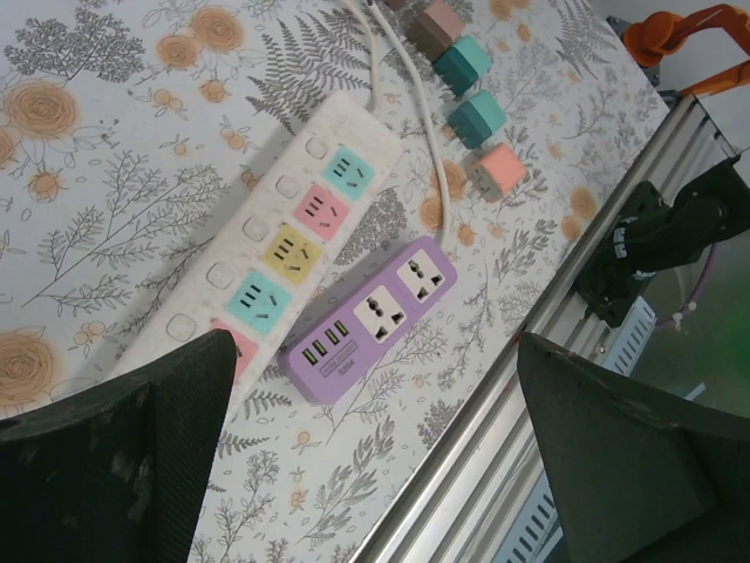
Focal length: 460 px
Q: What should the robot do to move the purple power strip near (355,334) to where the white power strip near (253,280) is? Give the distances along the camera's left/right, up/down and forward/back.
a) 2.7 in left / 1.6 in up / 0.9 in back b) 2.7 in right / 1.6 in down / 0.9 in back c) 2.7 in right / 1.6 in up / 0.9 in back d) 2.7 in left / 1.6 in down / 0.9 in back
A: a
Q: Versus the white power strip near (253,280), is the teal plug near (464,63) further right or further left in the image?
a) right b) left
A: a
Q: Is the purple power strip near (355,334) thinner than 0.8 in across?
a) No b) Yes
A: a
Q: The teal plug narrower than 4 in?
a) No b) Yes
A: b
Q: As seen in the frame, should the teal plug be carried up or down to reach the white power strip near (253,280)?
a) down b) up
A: a
